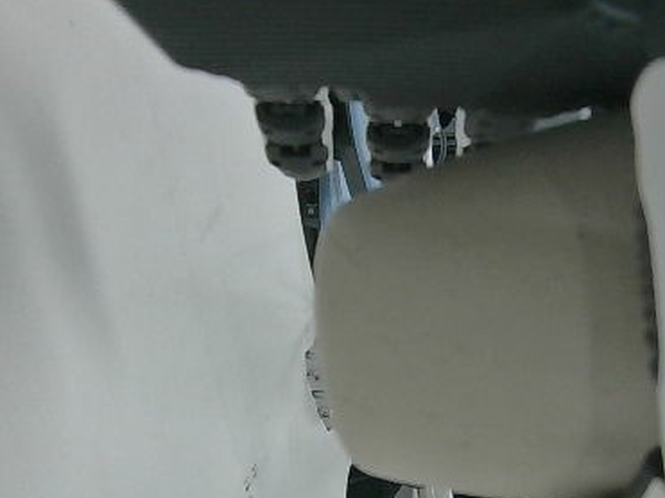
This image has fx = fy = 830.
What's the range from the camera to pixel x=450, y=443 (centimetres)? 11.4 cm.
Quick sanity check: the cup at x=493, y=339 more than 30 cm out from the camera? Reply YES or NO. NO.
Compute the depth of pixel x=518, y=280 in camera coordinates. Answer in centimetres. 10.7 cm.
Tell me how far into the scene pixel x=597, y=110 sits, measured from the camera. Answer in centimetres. 11.4 cm.
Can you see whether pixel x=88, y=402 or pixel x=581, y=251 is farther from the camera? Pixel x=88, y=402.
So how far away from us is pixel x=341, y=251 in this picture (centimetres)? 12.3 cm.
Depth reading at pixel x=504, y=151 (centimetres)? 12.0 cm.
